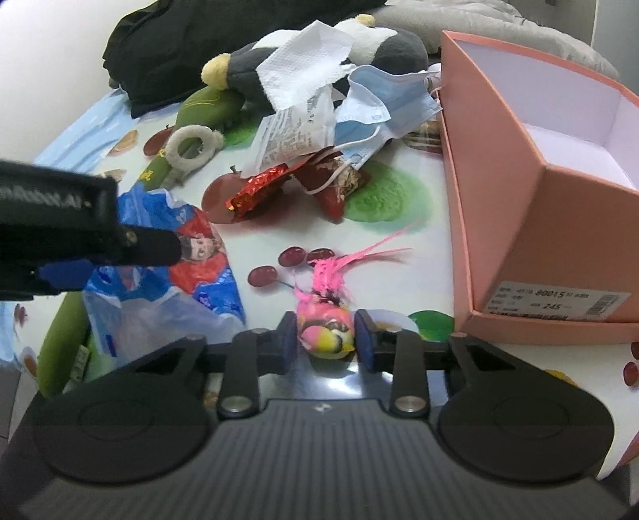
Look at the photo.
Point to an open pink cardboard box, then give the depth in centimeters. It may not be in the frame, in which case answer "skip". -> <519, 191>, 9.2 cm
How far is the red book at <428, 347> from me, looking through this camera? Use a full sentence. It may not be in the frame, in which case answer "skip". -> skip
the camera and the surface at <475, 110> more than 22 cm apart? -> Nope
